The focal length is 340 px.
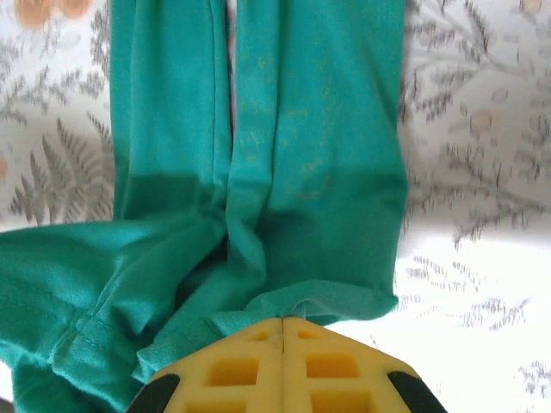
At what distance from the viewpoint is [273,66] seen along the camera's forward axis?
18.2 centimetres

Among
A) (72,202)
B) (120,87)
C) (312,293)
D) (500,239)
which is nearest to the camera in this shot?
(312,293)

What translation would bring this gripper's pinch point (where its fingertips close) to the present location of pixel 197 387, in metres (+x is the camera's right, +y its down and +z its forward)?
(-0.015, -0.004, -0.034)

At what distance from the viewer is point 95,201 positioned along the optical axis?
0.239m

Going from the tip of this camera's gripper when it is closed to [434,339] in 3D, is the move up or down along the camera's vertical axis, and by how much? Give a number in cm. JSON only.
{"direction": "down", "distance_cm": 3.3}

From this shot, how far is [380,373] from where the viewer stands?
0.202 feet

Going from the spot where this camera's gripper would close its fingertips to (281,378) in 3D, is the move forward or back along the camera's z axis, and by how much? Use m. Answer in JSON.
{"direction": "back", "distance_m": 0.032}

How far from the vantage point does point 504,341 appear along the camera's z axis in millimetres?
162

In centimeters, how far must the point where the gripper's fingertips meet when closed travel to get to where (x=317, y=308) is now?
5.0

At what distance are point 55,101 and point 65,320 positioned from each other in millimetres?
186

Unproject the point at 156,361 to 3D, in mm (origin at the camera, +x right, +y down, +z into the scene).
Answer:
(-40, 51, 110)

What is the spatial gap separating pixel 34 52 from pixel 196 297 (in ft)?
0.777

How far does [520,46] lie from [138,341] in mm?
215

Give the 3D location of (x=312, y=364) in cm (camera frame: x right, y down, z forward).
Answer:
(0.7, 3.3, 7.1)

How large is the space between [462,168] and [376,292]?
0.075 metres

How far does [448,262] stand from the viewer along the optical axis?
16.8 centimetres

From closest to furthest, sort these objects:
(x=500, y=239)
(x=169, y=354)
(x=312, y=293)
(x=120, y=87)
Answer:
1. (x=169, y=354)
2. (x=312, y=293)
3. (x=500, y=239)
4. (x=120, y=87)

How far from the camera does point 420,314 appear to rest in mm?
173

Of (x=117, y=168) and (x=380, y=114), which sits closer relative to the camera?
(x=380, y=114)

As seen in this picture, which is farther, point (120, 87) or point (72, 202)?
point (72, 202)

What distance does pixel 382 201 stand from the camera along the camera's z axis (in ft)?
0.559

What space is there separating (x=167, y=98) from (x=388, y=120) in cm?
13.2

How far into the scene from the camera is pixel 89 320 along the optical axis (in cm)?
13.3

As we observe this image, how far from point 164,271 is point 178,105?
0.106 m

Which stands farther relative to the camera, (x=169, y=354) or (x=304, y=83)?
(x=304, y=83)

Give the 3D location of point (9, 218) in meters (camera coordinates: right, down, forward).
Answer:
(-0.217, 0.010, 0.268)

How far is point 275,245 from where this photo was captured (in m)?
0.188
